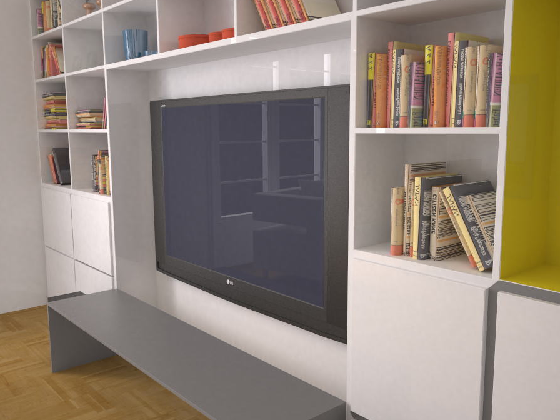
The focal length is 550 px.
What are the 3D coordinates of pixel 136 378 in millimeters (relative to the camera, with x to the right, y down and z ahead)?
(-839, 985, 3244)

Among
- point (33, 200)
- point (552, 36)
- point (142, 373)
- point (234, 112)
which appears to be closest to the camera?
point (552, 36)

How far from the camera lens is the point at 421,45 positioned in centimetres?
193

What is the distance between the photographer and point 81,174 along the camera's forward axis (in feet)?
13.1

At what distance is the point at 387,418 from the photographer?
74.8 inches

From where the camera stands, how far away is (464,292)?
1625 millimetres

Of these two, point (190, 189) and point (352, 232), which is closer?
point (352, 232)

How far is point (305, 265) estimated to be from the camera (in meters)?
2.46

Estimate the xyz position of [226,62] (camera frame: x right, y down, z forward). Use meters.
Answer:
(-0.28, -0.77, 2.89)

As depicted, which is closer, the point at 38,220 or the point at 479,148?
the point at 479,148

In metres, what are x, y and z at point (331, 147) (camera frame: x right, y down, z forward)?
(0.21, -0.26, 2.27)

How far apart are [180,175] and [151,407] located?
50.0 inches

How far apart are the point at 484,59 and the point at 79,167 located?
3160 millimetres

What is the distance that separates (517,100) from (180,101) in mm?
2023

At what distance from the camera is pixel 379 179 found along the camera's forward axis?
2.01 meters

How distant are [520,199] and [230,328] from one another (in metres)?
1.93

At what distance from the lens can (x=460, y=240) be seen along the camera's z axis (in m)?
1.70

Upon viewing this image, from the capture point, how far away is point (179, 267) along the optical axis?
3.31 m

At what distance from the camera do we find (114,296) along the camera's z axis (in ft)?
11.1

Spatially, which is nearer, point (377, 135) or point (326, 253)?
point (377, 135)

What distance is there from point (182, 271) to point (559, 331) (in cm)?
229

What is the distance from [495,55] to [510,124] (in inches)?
7.6

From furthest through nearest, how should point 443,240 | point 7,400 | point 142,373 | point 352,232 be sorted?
point 142,373, point 7,400, point 352,232, point 443,240
